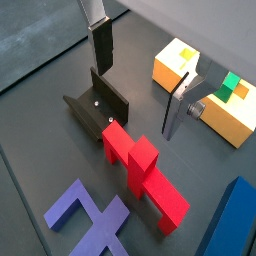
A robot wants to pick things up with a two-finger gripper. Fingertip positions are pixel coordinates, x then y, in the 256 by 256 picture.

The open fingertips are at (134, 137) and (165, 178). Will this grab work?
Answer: Yes

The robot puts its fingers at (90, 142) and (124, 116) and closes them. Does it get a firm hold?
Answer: No

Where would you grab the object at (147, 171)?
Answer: [[124, 186], [151, 140]]

